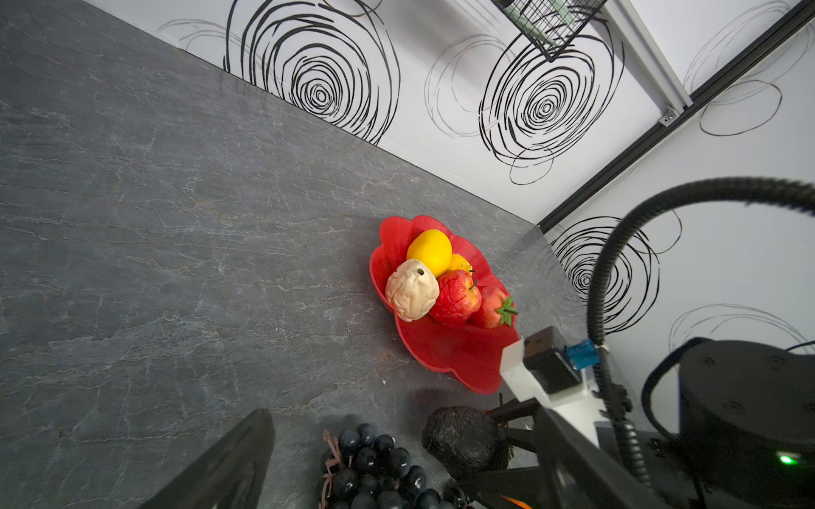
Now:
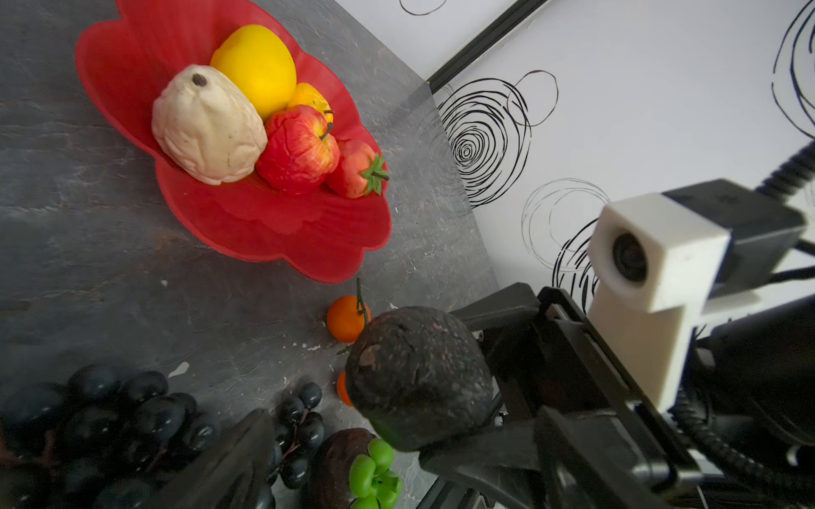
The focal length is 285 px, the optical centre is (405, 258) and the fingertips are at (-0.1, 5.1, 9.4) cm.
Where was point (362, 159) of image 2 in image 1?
[496, 300]
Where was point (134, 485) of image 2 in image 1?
[394, 495]
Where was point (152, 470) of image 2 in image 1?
[395, 493]
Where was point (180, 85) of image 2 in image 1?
[409, 274]
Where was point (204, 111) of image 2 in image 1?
[418, 285]
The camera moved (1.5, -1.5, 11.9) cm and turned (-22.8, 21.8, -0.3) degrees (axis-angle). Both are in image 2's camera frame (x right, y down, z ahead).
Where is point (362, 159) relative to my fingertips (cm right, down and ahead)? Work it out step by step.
Match in image 1: (496, 300)
Lens distortion: small, but non-square pixels can throw off triangulation
Estimated depth ~ 30.0 cm
Right of the camera ~ -4.5 cm
Down from the camera ~ -9.8 cm
From the fingertips = (right, down, depth) - fingertips = (-4.5, -9.8, 30.0) - (-0.1, 5.1, 9.4) = (-4.4, -14.9, 20.6) cm
Between the fingers? no
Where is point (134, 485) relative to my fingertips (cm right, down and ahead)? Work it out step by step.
Match in image 1: (394, 495)
Lens distortion: small
Corrected for the turn = (394, 495) rotated by (22.8, -21.8, 0.3) degrees = (291, 355)
Shift in x = 291 - 134 = 157 px
Pixels from centre = 291 - 405 = -114 px
Depth = (focal length * move right - pixels from centre * move ahead) / shift = (285 * 1.5 - (-114) * 11.9) / 157 = (427.5 - (-1356.6)) / 157 = 1784.1 / 157 = 11.4 cm
Right of the camera ~ -10.9 cm
Down from the camera ~ 8.5 cm
From the fingertips = (right, down, depth) - fingertips = (-10.9, 8.5, 11.4) - (-0.1, 5.1, 9.4) = (-10.8, 3.4, 2.0) cm
Between the fingers? no
